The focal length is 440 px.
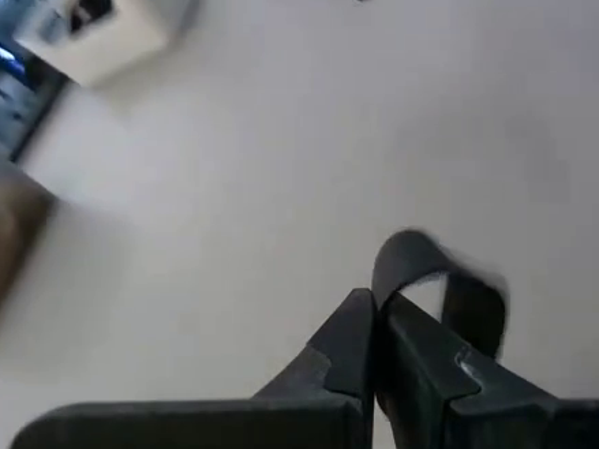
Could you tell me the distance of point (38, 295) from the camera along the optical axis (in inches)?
16.02

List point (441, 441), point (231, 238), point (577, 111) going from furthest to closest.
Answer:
point (231, 238)
point (577, 111)
point (441, 441)

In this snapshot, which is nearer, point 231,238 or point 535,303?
point 535,303

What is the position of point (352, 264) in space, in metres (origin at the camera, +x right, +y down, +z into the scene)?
(0.030, 0.022, 0.246)

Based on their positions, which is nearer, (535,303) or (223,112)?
(535,303)

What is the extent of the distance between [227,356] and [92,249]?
0.204m

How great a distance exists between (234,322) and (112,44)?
1.363 ft

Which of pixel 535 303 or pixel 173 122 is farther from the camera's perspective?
pixel 173 122

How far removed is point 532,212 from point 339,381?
18.1cm

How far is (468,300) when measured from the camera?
3.92 inches

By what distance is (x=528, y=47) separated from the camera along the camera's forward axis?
0.256 metres

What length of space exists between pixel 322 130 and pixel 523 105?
0.437 feet

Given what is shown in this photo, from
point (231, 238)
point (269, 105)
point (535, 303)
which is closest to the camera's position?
point (535, 303)

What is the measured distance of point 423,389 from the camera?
66 mm

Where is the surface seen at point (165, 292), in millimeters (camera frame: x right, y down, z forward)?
(-93, 48, 318)

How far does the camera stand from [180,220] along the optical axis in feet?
1.152

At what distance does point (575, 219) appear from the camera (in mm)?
193

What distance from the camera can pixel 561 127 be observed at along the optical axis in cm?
21.9

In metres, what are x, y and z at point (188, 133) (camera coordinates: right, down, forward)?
(-0.099, -0.083, 0.411)

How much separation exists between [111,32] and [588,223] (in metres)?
0.521

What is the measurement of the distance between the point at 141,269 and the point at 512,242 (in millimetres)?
266

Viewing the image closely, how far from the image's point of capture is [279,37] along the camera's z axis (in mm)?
415

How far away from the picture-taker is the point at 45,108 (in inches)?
24.68
